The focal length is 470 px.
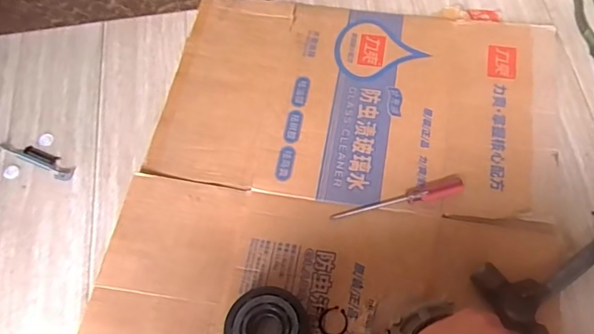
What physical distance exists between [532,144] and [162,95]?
0.582 meters

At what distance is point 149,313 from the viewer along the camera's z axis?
2.064ft

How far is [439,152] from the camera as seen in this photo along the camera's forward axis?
679mm

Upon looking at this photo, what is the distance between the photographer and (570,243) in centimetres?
60.8

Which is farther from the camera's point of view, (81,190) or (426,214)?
(81,190)

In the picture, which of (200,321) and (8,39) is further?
(8,39)

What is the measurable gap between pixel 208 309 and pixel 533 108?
22.22 inches

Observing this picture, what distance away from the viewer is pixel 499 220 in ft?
2.063

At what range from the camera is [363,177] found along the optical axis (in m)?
0.682

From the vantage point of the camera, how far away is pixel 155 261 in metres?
0.653

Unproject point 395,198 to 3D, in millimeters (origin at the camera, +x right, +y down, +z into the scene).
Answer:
(143, 46, 659)

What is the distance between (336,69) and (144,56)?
1.064ft

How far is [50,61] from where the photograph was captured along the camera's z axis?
824 millimetres

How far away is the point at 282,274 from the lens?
639 mm

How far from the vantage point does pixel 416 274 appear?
2.032ft

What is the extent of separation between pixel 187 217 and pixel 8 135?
0.302m

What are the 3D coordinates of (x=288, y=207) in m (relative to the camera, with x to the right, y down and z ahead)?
(-0.009, 0.058, 0.673)

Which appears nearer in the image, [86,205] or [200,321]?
[200,321]

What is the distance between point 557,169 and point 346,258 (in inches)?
13.57

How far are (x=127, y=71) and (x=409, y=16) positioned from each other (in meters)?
0.484

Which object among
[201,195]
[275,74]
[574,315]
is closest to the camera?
[574,315]

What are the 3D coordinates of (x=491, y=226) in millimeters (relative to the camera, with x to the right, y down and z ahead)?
(275, 84, 627)

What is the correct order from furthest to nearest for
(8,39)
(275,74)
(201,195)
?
1. (8,39)
2. (275,74)
3. (201,195)
